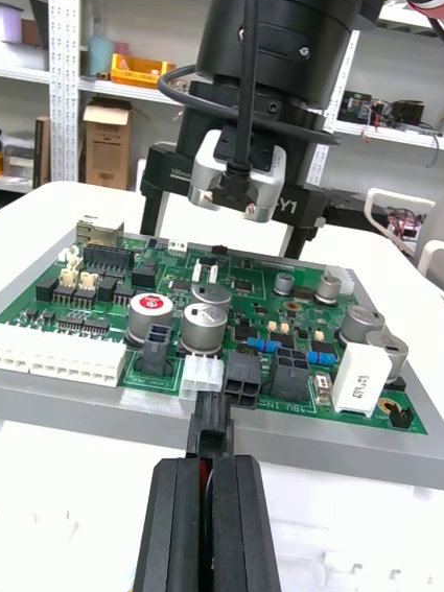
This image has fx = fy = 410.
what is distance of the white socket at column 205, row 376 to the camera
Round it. About 14 cm.
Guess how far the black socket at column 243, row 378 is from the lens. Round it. About 14 cm.
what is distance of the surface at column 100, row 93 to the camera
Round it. About 222 cm.
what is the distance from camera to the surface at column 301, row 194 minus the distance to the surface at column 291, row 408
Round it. About 9 cm.
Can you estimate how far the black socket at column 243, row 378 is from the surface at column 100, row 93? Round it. About 247 cm.
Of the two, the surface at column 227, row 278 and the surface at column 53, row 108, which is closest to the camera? The surface at column 227, row 278.
